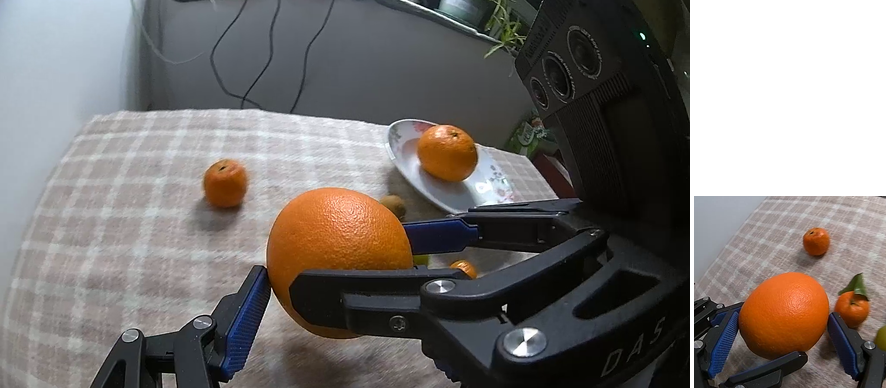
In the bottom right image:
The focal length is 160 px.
How wide do my fingers need to spread to hold the small mandarin @ 816,241 in cm? A rough figure will do.
Something like 4cm.
